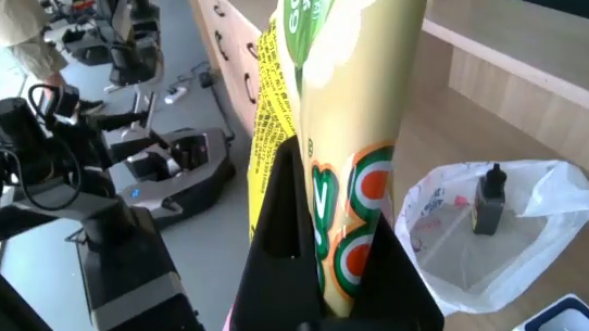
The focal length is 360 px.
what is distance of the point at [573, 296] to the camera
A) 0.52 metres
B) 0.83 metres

A)

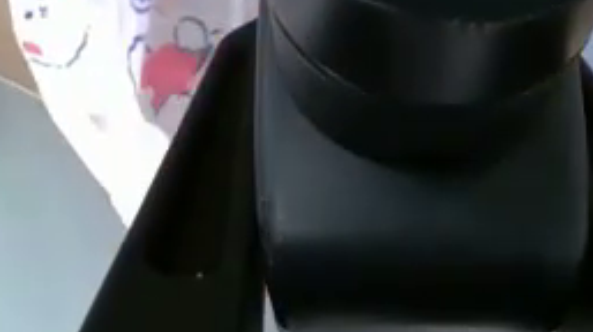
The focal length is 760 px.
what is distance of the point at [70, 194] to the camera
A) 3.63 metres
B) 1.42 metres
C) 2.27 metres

B)

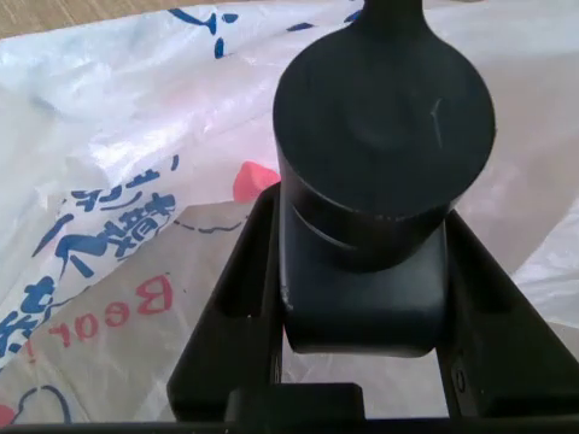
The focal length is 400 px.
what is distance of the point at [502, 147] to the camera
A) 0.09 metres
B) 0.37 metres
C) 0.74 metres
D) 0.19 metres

D)

